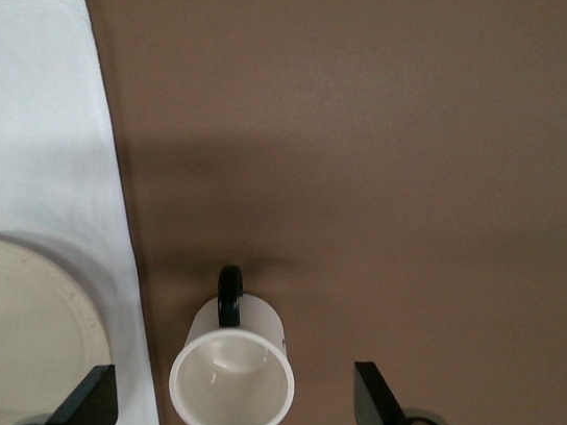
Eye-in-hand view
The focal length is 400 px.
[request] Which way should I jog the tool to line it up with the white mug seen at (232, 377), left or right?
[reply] I'm going with left.
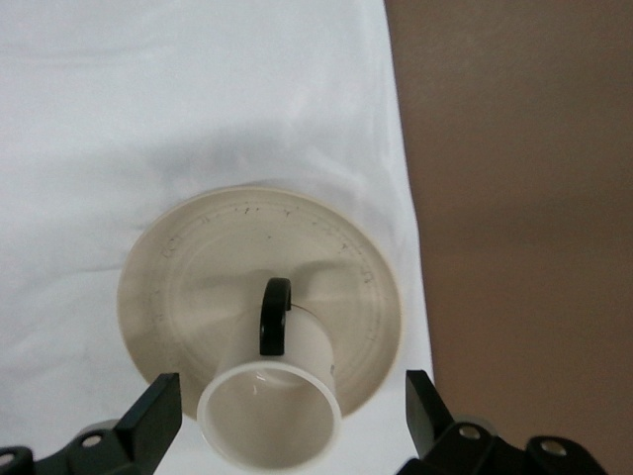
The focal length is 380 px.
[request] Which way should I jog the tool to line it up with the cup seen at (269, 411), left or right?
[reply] I'm going with left.
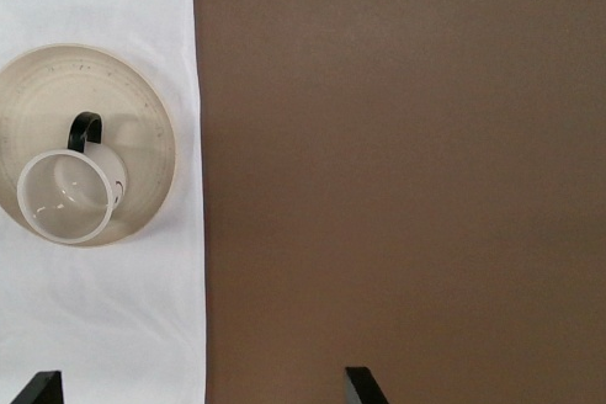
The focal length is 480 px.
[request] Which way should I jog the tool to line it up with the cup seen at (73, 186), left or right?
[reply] I'm going with left.
